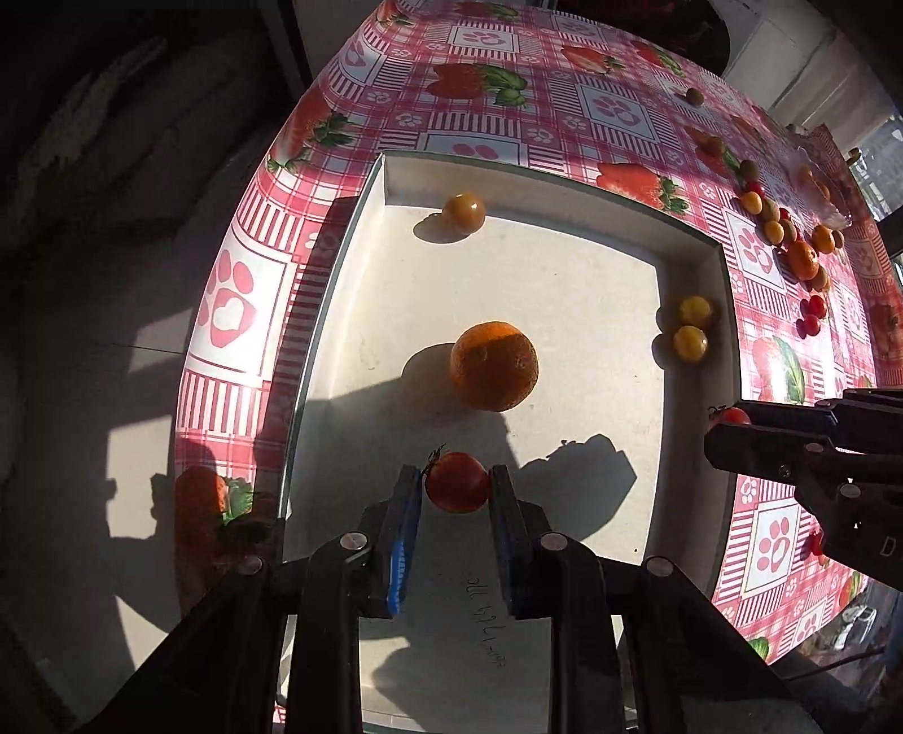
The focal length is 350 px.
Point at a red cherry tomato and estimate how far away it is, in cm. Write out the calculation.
Position in the image: (457, 482)
Edges: (457, 451), (457, 513)
Size in pixels = 513 − 451 = 62 px
Actual size ≈ 2.1 cm
Distance from the camera = focal length × actual size / size in pixels = 350 × 2.1 / 62 = 11.9 cm
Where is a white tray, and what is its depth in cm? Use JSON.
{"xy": [564, 266], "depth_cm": 18.1}
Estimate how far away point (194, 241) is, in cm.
77.6
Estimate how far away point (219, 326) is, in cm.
13.6
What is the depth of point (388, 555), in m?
0.075
